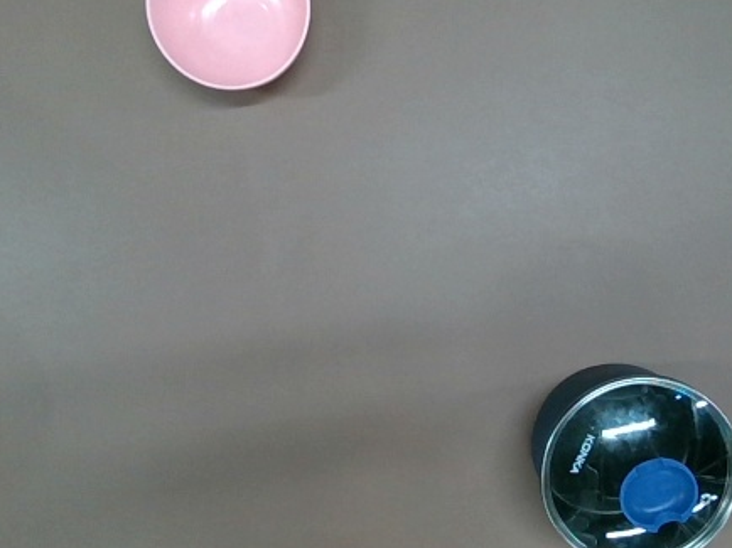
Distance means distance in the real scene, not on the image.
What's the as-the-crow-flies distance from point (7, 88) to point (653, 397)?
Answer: Approximately 0.640m.
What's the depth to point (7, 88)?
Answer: It's about 0.645m away.
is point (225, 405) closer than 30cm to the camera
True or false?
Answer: false
